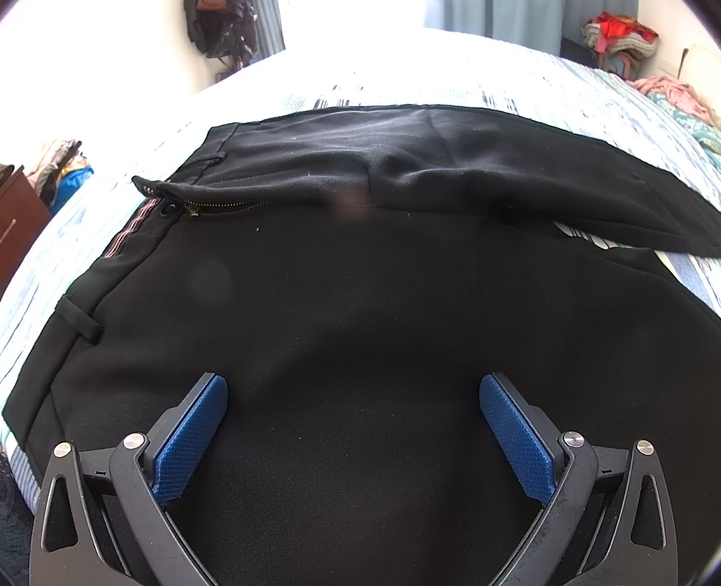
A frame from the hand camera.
Input: What's the depth to the zipper located at [211, 208]?
(A) 61 cm (B) 31 cm (C) 8 cm (D) 16 cm
Output: D
Input: What's the depth to the point at [596, 257]?
(A) 12 cm (B) 58 cm (C) 27 cm (D) 125 cm
Output: A
Input: What's the depth to the point at [298, 288]?
(A) 26 cm (B) 12 cm
Output: B
Input: What's the depth to the point at [441, 49]?
(A) 279 cm (B) 167 cm (C) 60 cm (D) 100 cm
Output: C
Input: What's the depth to the point at [491, 517]?
(A) 11 cm (B) 4 cm (C) 7 cm
Output: C
